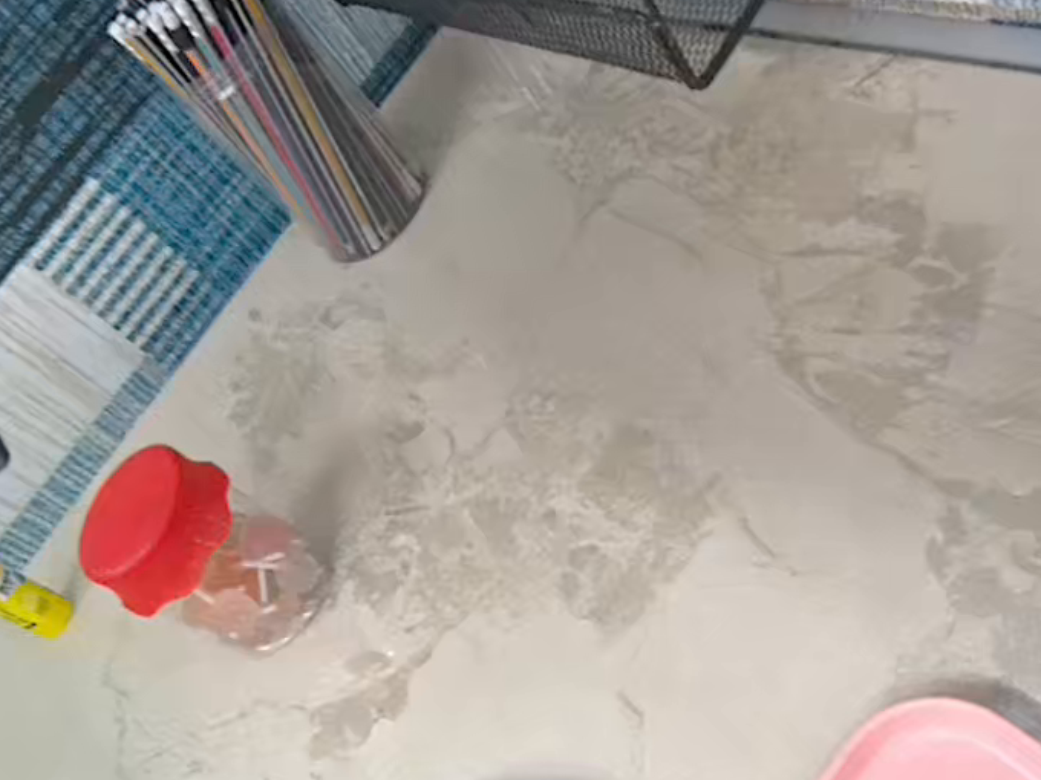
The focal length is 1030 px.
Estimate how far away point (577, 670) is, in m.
0.43
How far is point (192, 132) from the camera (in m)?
0.75
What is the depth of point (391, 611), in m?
0.50
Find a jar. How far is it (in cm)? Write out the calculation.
Position in the image: (181, 548)
Endpoints: (91, 506), (319, 596)
Apparent size = sqrt((319 - 91)**2 + (596 - 506)**2) = 245 px
Real size ~ 11.6 cm
Distance from the camera = focal length * real size / apparent size = 1030 * 11.6 / 245 = 48.8 cm
